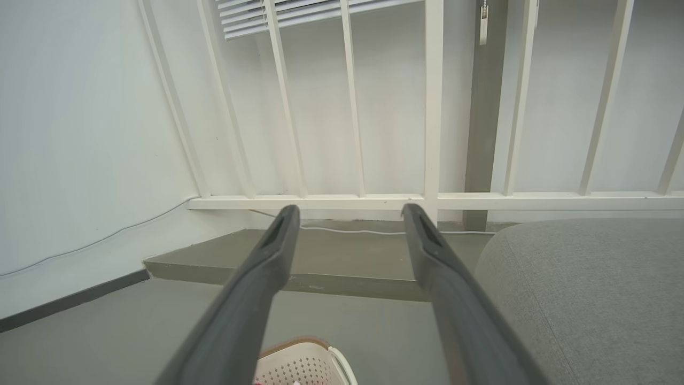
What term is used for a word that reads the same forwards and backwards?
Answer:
Such a word is called a palindrome.
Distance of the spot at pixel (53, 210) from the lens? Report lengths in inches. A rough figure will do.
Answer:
30
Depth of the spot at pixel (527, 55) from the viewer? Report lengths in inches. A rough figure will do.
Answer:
23
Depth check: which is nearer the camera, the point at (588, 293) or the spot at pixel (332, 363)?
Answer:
point at (588, 293)
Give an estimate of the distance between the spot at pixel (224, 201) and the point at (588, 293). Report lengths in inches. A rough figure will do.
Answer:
37
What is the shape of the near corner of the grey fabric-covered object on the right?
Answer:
The corner of the grey fabric-covered object is rounded.
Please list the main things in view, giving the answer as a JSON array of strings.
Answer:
["gripper fingers", "perforated basket", "white railing", "grey upholstered object", "cable", "slatted blind", "wall", "floor"]
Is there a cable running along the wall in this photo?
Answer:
Yes, a thin cable runs along the wall.
